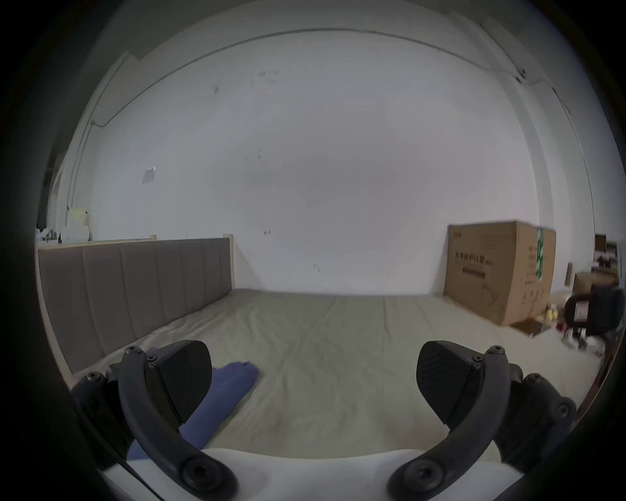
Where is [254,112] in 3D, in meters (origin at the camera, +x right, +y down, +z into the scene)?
(-0.466, -1.091, 1.135)

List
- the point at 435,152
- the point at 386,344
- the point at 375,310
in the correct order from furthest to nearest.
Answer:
the point at 435,152
the point at 375,310
the point at 386,344

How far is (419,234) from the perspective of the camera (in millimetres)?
1094

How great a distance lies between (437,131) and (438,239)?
2.699 feet

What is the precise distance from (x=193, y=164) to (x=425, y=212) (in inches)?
70.85

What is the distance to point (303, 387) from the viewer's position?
37.0 cm

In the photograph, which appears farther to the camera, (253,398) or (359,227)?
(359,227)

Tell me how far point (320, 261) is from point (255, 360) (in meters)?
0.789

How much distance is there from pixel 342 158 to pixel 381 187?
31.7 centimetres

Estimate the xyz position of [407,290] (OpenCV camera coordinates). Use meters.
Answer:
(0.632, 0.263, 1.128)

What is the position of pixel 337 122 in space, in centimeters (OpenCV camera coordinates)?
(16.8, -89.8, 108.4)

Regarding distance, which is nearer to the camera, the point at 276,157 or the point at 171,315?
the point at 171,315

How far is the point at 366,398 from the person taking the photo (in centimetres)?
32.4

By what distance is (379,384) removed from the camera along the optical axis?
366 mm

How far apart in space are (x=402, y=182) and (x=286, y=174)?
0.772m

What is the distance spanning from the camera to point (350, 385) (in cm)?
37.2

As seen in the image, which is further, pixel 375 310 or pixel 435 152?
pixel 435 152

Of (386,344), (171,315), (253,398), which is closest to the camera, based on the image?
(253,398)

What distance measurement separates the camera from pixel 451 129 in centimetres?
96.4

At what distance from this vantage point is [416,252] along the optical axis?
1.106 m

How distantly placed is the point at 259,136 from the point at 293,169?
40.0 centimetres

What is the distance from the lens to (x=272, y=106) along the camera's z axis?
3.674ft

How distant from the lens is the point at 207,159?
1196 mm
